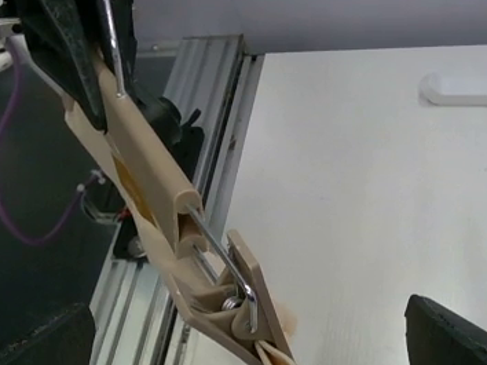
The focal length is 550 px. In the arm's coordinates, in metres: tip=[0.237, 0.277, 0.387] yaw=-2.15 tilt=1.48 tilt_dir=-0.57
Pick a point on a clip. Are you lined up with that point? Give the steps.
Clip: pixel (248, 307)
Spot straight below the gripper: (255, 331)
Error right in the image ≈ -0.001 m
Error up in the image ≈ 0.005 m
Image right, in the arm's axes = (cos(yaw), sin(yaw)) = (cos(-2.15), sin(-2.15)) = (-0.547, -0.837)
Image up, in the arm's axes = (-sin(yaw), cos(yaw)) = (0.837, -0.547)
Move = error right × image right + error up × image up = -0.001 × (-0.547, -0.837) + 0.005 × (0.837, -0.547) = (0.005, -0.002) m
Goal = tip + move = (0.237, 0.277) + (0.005, -0.002) = (0.242, 0.275) m
Distance to move = √(0.005² + (-0.002)²) = 0.005 m
Lined up (within 0.02 m)? 0.005 < 0.02, so yes
